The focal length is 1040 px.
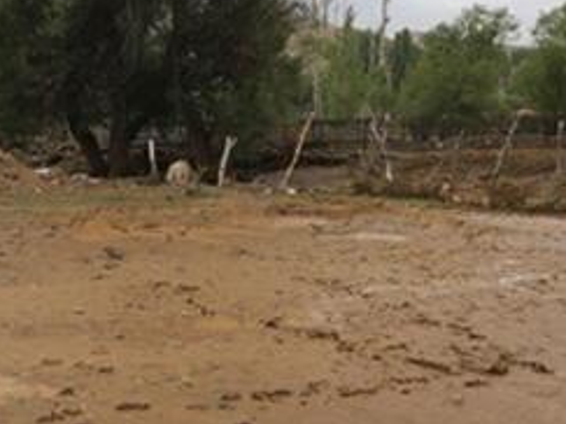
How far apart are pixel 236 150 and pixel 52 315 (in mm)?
19604

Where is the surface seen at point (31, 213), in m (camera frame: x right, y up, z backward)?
(-3.74, -0.04, -15.21)

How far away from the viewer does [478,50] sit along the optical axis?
140ft

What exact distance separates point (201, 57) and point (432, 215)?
928 centimetres

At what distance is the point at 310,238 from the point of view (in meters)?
12.8

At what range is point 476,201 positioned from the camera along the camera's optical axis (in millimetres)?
18740

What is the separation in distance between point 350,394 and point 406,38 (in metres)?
75.9

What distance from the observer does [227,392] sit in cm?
550

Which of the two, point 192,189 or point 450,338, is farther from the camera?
point 192,189

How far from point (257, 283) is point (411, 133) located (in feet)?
103

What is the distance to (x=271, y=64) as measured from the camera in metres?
24.4

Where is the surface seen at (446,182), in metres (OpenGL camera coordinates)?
(2.85, 0.56, -20.03)

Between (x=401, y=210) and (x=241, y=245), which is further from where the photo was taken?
(x=401, y=210)

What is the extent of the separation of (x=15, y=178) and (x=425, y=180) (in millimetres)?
8486

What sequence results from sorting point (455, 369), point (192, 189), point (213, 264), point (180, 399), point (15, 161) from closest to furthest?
point (180, 399), point (455, 369), point (213, 264), point (192, 189), point (15, 161)

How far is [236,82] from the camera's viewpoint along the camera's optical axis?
80.0ft

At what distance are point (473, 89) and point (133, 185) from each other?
22376mm

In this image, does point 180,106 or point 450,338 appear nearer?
point 450,338

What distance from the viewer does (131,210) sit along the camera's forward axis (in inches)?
618

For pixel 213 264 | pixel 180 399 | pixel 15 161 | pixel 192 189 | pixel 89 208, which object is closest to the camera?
pixel 180 399

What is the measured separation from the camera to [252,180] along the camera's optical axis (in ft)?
88.3

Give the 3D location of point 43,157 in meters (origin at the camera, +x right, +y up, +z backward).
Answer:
(-7.43, 1.67, -31.67)

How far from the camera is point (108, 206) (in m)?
16.5
